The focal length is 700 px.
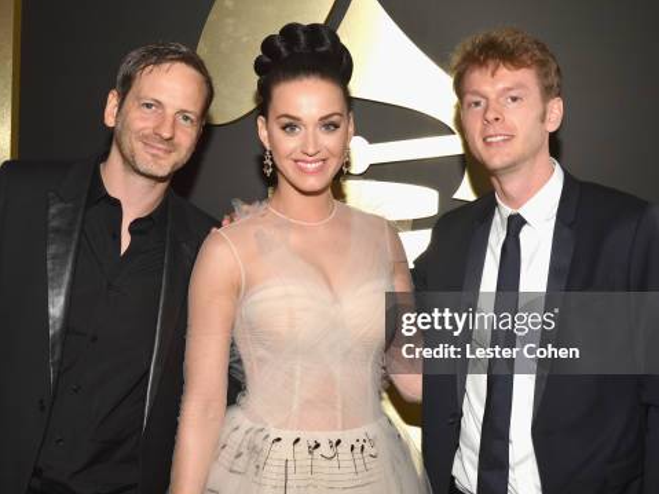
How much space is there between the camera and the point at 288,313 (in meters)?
2.17

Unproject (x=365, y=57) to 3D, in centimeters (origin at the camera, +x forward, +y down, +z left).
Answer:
(296, -81, -15)

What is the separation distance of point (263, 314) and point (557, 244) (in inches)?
36.1

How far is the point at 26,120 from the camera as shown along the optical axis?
10.0ft

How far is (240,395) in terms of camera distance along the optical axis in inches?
89.5

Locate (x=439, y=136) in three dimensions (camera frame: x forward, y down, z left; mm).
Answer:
(2972, -469, -468)

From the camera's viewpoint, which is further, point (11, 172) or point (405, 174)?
point (405, 174)

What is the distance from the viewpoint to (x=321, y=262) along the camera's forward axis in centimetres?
226

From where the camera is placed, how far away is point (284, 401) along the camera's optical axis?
2.13m

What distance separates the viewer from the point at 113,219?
236cm

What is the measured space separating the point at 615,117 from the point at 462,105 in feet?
3.27

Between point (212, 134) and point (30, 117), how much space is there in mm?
819

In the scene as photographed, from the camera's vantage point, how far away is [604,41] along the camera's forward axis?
9.59 ft

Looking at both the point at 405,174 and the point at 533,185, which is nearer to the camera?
the point at 533,185

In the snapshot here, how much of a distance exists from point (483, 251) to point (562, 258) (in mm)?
273

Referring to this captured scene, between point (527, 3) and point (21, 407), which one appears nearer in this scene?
point (21, 407)

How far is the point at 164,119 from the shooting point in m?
2.33

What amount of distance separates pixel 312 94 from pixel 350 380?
2.98 feet

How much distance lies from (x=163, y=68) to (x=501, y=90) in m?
1.13

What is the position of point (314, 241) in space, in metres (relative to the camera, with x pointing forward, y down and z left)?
(2.30, -0.02, 0.05)

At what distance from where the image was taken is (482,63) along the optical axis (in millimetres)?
2216
